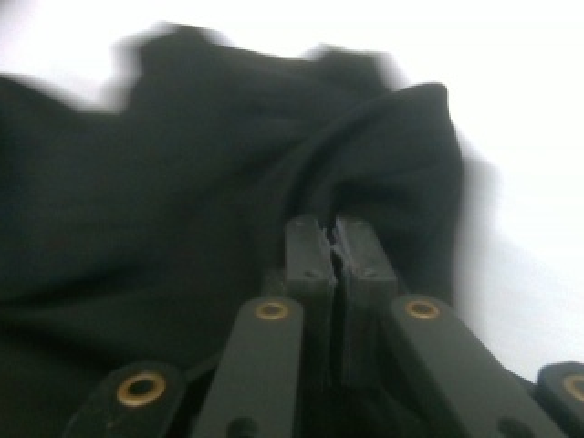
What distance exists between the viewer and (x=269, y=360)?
57mm

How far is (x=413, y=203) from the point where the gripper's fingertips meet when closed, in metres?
0.037

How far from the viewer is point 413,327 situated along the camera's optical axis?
6.5 centimetres

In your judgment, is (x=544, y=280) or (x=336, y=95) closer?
(x=544, y=280)

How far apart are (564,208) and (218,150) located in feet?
0.457

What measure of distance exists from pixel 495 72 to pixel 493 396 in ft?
0.543

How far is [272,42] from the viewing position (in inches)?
8.52

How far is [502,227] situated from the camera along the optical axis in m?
0.151

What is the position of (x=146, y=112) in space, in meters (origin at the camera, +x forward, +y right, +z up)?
(0.190, -0.070, 0.051)

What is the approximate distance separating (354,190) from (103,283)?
0.361 ft

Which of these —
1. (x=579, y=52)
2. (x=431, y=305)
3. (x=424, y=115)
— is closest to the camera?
(x=431, y=305)

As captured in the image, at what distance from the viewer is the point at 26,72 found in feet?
0.877

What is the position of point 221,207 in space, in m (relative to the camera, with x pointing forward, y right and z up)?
(0.164, -0.029, 0.005)

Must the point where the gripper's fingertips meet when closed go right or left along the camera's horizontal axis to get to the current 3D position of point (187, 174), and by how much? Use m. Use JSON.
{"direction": "left", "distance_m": 0.054}

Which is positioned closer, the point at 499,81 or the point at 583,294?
the point at 583,294

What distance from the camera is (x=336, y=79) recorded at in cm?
18.0

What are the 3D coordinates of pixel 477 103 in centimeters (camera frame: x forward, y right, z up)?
(17.3, 8.1, 5.1)

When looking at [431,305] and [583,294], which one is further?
[583,294]

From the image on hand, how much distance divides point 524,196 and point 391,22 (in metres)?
0.109

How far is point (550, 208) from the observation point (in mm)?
150

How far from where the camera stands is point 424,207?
12.9cm

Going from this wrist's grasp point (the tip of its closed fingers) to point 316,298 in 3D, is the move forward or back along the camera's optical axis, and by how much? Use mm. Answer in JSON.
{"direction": "back", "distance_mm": 34}

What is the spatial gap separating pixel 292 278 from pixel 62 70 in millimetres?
259

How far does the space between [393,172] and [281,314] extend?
75 millimetres

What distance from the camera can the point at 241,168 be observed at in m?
0.167

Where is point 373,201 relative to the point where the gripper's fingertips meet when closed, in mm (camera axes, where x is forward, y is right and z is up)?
(15, 18, 12)

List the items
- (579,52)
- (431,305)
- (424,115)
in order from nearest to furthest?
(431,305) → (424,115) → (579,52)
